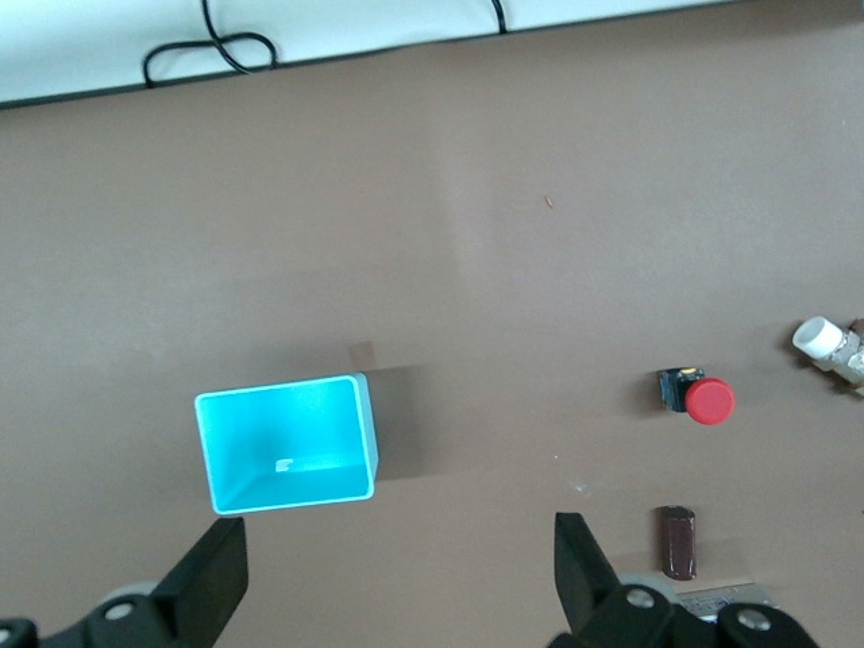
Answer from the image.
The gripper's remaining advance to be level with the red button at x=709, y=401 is 256 mm.
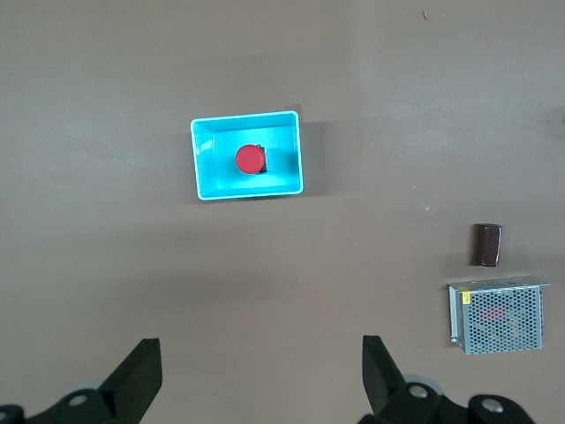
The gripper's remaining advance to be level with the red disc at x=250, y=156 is 289 mm.
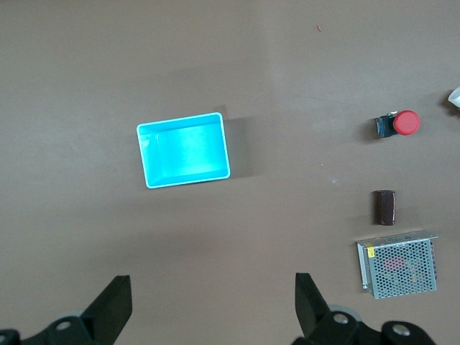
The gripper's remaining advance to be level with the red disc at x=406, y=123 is 276 mm.
